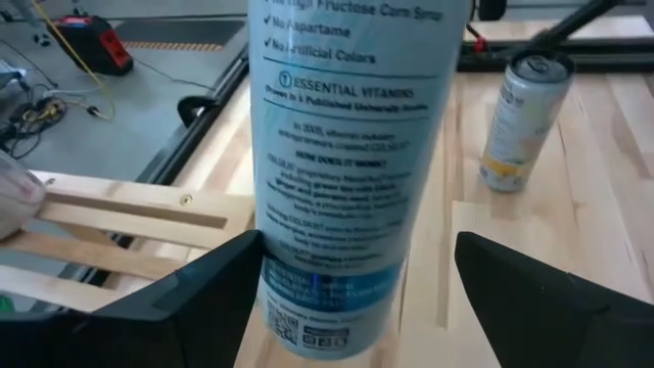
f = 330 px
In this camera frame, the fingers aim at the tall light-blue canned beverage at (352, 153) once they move up.
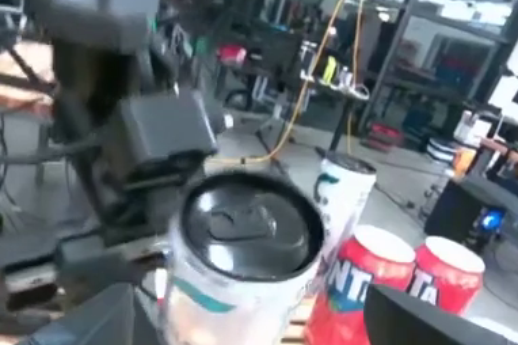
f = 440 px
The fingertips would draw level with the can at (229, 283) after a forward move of 39 mm.
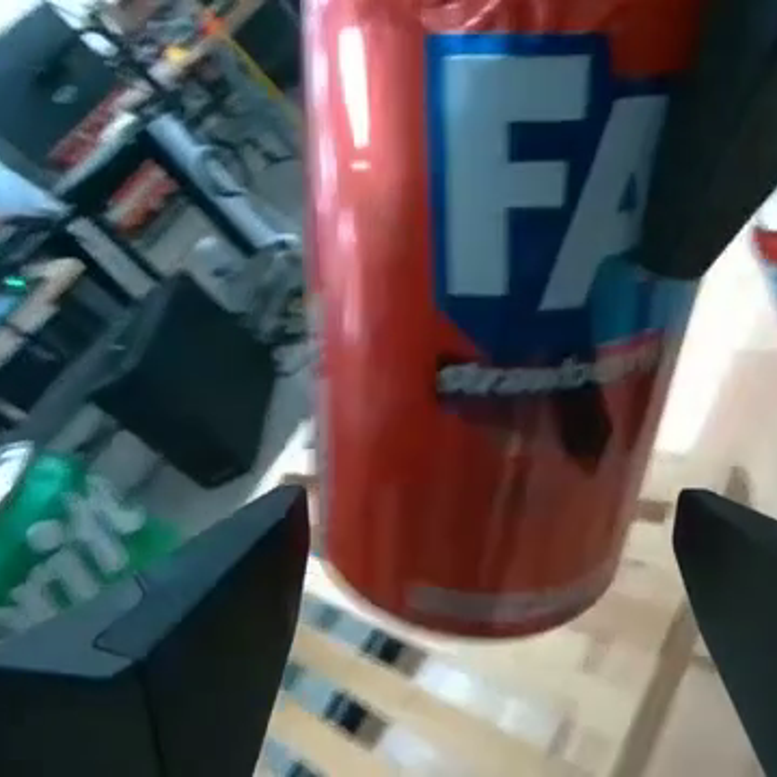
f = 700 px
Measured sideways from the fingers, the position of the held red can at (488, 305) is 2 mm left.
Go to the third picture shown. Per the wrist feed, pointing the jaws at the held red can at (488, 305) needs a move up.
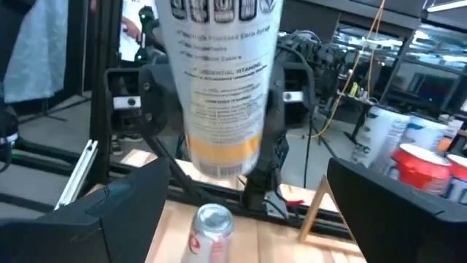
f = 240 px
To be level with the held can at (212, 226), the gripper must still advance 170 mm.
